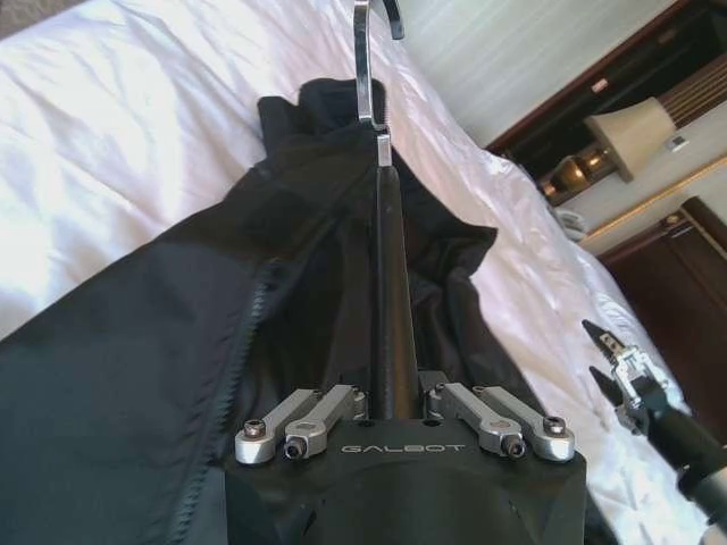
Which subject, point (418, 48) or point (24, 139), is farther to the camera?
point (418, 48)

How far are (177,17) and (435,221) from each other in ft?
1.300

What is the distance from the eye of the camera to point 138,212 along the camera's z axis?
30.6 centimetres

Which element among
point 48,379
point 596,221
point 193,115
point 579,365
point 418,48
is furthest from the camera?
point 418,48

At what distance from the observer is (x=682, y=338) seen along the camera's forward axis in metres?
1.900

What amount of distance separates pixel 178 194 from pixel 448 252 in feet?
1.195

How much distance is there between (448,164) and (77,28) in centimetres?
89.1

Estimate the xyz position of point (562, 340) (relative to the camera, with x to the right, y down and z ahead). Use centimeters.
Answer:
(44.4, 13.8, 100.4)

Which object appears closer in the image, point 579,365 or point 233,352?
point 233,352

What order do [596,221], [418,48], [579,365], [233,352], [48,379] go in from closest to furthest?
[48,379]
[233,352]
[579,365]
[596,221]
[418,48]

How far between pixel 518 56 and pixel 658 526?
344.4cm

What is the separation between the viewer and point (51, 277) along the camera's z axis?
240mm

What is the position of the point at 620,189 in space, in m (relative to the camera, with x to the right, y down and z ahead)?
(1.495, -0.526, 2.602)

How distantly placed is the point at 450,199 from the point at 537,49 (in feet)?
10.202

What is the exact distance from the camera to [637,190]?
2.513 meters

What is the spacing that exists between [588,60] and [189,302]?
4.031m

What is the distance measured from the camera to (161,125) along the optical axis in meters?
0.371

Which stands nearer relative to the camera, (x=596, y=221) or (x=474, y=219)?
(x=474, y=219)

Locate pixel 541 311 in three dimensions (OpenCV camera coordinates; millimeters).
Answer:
(392, 73, 997)

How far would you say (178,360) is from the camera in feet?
0.746

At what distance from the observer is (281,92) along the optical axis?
0.572 meters

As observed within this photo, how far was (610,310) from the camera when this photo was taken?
1762mm

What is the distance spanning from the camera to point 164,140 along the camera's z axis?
364 mm
